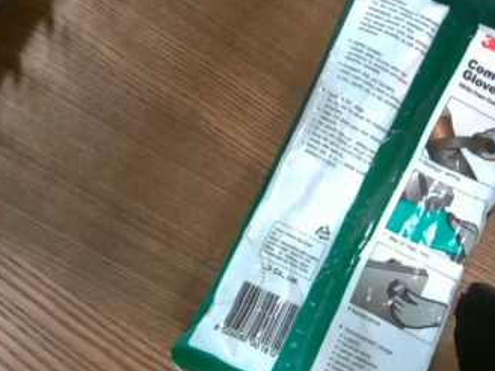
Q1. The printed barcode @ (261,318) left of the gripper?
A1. no

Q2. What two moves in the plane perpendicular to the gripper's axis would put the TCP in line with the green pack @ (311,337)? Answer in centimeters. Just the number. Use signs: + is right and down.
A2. (6.2, 14.5)

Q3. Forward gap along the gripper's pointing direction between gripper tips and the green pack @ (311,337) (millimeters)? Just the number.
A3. 125

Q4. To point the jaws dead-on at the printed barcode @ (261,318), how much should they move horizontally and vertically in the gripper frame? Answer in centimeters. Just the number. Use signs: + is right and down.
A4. (3.4, 13.5)

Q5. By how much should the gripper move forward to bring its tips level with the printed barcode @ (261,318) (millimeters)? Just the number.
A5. 129

